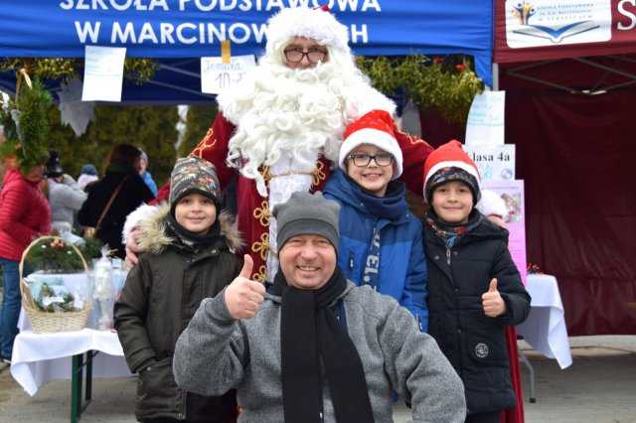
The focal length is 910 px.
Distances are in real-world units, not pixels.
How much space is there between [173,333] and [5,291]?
4599mm

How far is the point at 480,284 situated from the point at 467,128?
2301mm

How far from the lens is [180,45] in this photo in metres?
5.44

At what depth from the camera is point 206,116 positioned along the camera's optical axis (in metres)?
24.1

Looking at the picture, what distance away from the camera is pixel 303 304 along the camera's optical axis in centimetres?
238

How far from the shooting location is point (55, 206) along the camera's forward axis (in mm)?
9031

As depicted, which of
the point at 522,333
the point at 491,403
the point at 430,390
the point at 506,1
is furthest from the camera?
the point at 522,333

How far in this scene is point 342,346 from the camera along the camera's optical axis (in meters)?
2.36

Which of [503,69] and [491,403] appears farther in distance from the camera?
[503,69]

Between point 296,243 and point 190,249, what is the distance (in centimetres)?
92

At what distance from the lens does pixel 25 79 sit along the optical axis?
5.34 m

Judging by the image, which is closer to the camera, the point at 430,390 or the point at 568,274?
the point at 430,390

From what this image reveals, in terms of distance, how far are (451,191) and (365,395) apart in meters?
1.06

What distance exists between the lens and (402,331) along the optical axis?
7.94ft

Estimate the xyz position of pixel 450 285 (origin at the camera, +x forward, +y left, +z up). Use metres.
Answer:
(3.11, -0.45, -0.25)

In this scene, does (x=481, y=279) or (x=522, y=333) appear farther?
(x=522, y=333)

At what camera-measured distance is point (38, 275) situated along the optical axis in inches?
203

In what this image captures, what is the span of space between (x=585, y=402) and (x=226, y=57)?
3.35 m

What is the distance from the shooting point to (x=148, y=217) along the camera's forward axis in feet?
11.0

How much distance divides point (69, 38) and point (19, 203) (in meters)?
2.26

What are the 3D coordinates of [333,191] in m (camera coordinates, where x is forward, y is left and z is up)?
(3.12, -0.05, 0.07)

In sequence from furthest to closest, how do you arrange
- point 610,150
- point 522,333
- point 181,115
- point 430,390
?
1. point 181,115
2. point 610,150
3. point 522,333
4. point 430,390

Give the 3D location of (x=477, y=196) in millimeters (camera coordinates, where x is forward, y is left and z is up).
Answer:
(3244, -568, 55)
